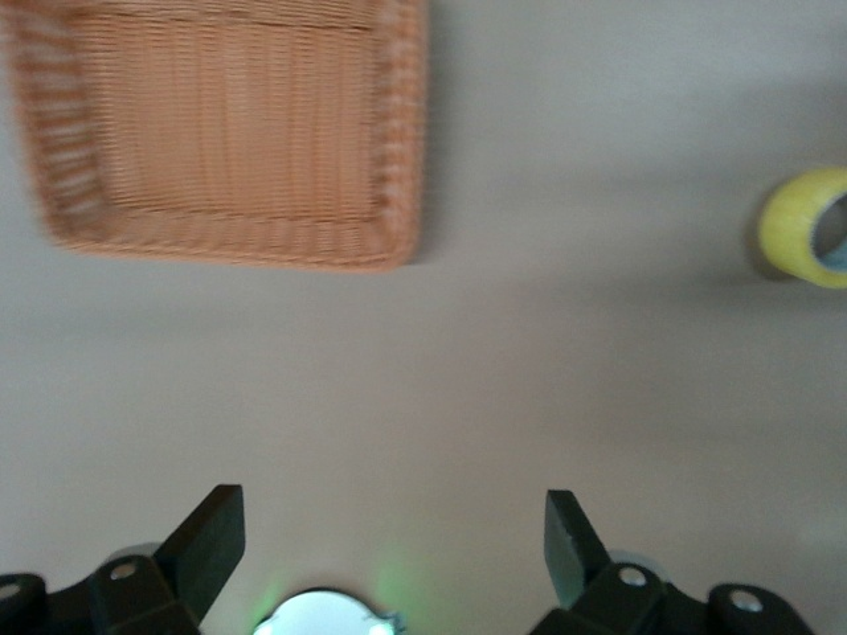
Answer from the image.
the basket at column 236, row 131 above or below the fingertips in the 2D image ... above
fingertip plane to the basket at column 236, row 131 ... 13.6 in
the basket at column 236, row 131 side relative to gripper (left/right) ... left
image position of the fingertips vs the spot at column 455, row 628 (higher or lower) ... higher
